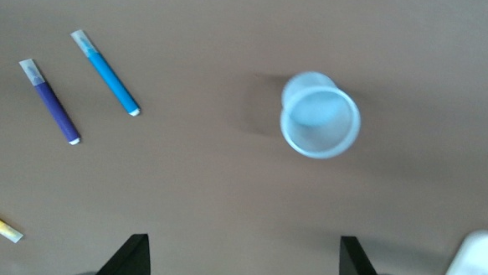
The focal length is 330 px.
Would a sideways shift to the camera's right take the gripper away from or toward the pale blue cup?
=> toward
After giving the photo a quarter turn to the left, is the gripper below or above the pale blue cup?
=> below
